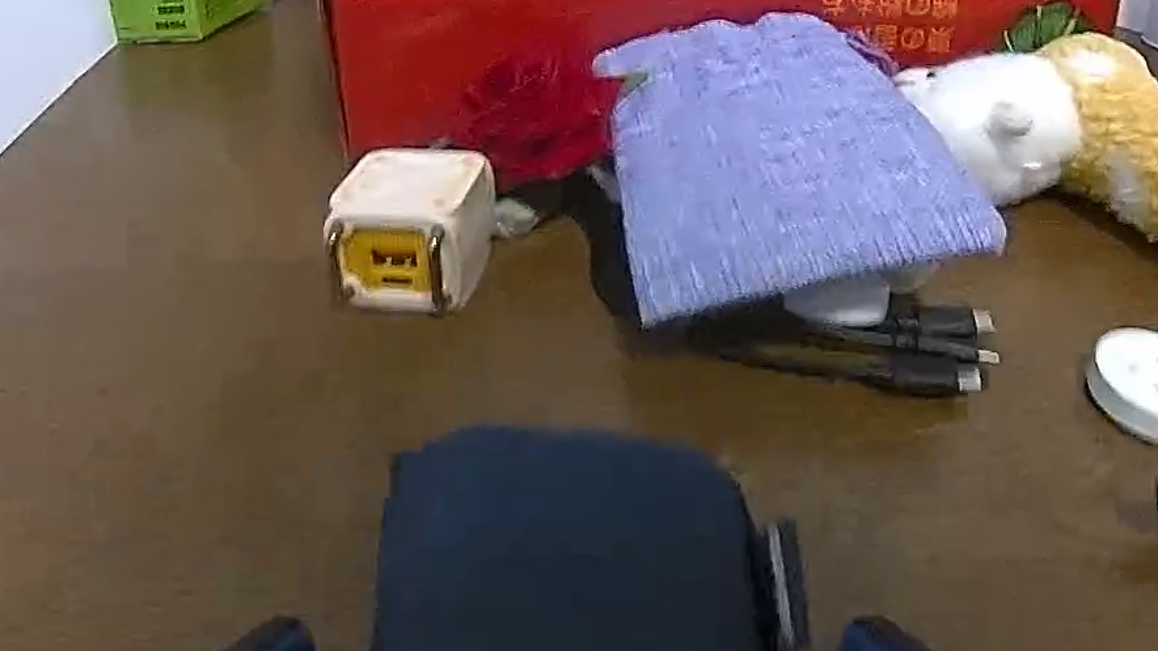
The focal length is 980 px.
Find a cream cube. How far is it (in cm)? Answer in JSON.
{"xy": [411, 231], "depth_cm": 25.2}
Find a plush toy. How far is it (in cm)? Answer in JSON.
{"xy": [1064, 130], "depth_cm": 29.8}
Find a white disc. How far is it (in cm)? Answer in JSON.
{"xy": [1156, 385], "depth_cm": 22.3}
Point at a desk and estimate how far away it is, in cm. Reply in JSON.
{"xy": [94, 405], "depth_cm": 23.8}
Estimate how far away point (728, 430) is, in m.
0.228
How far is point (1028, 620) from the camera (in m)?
0.179
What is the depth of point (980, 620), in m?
0.180
